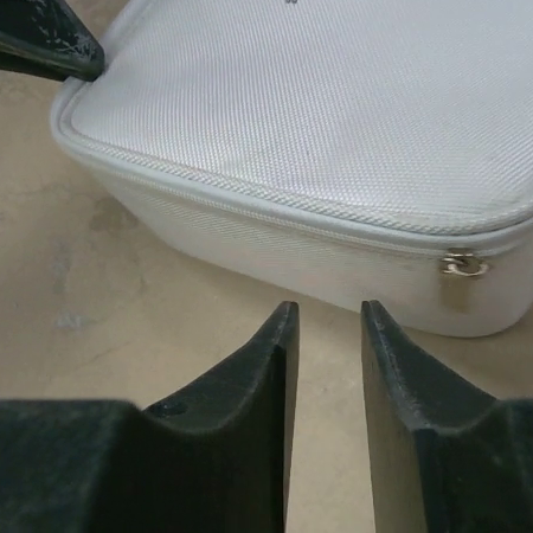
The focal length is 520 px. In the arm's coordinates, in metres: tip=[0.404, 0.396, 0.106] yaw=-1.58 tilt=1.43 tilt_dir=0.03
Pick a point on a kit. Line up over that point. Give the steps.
Kit: at (355, 124)
Going straight down, the gripper lands at: (381, 392)
Gap right in the picture ≈ 0.010 m (as if seen from straight overhead; perspective puts the point's pixel left of the landing spot)
Gap up in the picture ≈ 0.065 m
Picture right, in the arm's axes = (cos(yaw), sin(yaw)) = (cos(-1.58), sin(-1.58)) = (-0.009, -1.000)
Picture up, in the arm's axes = (-sin(yaw), cos(yaw)) = (1.000, -0.009)
Move = gap right × picture right + gap up × picture up = 0.010 × (-0.009, -1.000) + 0.065 × (1.000, -0.009) = (0.065, -0.011) m
Goal = tip + move = (0.404, 0.396) + (0.065, -0.011) = (0.469, 0.385) m
Distance to move = √(0.065² + (-0.011)²) = 0.066 m
Lined up already (within 0.02 m)? 0.066 ≥ 0.02, so no
